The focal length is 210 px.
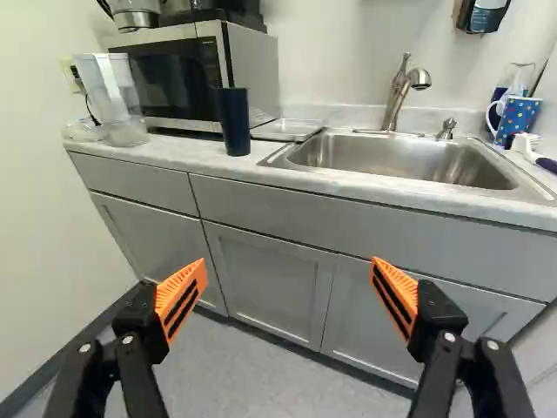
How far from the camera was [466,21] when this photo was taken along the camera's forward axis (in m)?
0.615

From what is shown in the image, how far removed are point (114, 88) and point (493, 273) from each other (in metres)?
1.040

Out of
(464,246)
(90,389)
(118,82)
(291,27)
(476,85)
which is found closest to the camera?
(90,389)

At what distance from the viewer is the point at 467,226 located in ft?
1.324

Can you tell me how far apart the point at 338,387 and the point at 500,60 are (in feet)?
4.483

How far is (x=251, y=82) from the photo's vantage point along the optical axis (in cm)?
71.3

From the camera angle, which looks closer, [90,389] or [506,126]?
[90,389]

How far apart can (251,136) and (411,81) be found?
1.719 ft

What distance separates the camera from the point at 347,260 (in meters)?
0.554

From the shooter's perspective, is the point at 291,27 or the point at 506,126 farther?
the point at 291,27

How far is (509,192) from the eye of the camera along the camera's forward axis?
0.403m

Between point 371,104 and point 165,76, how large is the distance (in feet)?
2.573

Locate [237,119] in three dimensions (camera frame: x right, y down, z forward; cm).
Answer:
(-13.3, -26.0, 54.4)

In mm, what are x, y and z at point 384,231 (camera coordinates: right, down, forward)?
(221, 29, 472)

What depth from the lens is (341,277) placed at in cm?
59.7

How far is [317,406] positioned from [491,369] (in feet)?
3.244

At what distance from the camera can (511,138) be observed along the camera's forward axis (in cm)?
63.0

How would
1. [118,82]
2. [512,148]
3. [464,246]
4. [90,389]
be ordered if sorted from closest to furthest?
1. [90,389]
2. [464,246]
3. [118,82]
4. [512,148]

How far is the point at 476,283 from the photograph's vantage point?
461 millimetres

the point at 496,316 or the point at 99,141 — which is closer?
the point at 496,316

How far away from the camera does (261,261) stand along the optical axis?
709 mm

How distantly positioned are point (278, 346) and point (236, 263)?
1.688 ft

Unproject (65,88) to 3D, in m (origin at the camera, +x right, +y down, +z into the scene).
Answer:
(-0.815, -0.479, 0.725)
